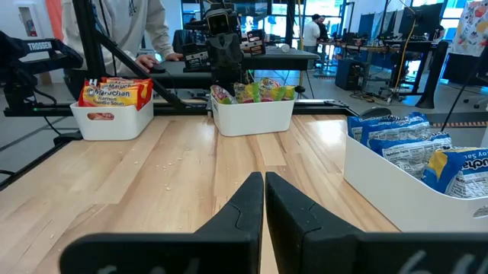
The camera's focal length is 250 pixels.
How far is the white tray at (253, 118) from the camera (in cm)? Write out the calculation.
Real size ~ 7.8 cm
Opposite edges: (251, 134), (252, 102)
Size in the image = sqrt((252 - 251)**2 + (134 - 102)**2) = 32 px
Distance = focal length * real size / size in the image = 250 * 7.8 / 32 = 60.9 cm
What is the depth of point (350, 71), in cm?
435.5
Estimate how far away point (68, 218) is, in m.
0.33
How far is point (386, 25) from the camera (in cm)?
394.8
